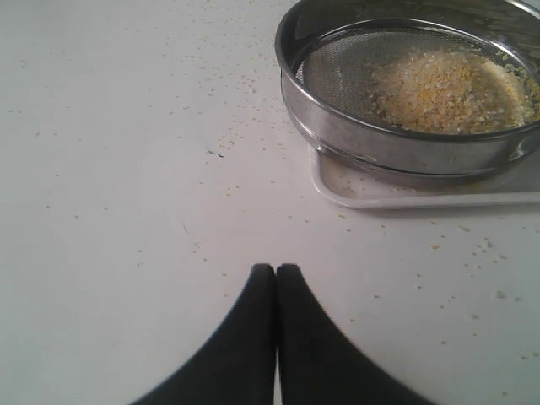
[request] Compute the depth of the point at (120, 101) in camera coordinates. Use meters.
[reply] 0.376
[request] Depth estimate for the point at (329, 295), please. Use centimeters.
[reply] 23.4
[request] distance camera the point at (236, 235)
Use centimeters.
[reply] 26.7
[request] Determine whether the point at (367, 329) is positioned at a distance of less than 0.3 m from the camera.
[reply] Yes
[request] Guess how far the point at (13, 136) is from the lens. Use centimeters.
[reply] 35.6
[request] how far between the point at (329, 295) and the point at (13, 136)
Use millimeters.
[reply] 297
